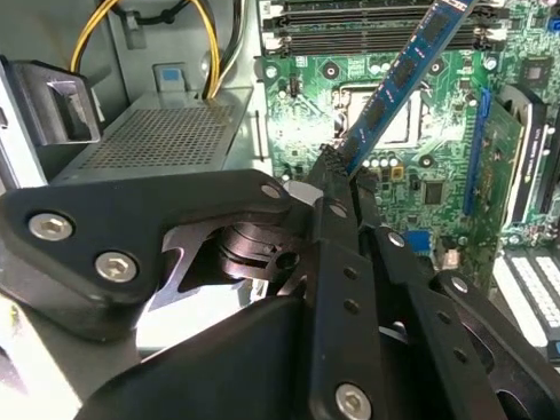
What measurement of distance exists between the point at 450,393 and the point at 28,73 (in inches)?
8.01

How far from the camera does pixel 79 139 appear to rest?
8.47 inches

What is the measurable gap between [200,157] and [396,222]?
8.15 inches

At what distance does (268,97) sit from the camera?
341 mm

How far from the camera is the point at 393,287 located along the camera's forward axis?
10.2cm

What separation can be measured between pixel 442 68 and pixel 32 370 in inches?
12.43

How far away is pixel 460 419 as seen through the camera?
0.223 ft

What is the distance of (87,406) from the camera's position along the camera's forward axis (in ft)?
0.186

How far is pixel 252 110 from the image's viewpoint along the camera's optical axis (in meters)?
0.352

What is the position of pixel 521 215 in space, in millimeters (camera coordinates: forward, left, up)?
(298, -164, -4)

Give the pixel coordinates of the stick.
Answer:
(404, 72)

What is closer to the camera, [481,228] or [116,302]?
[116,302]

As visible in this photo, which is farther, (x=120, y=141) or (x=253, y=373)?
(x=120, y=141)

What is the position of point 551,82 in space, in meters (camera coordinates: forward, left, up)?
(0.316, -0.196, 0.092)

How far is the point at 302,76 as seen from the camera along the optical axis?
0.329 m

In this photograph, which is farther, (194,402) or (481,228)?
(481,228)

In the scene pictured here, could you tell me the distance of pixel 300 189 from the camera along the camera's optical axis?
0.136 metres

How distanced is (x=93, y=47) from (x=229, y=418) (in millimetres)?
297
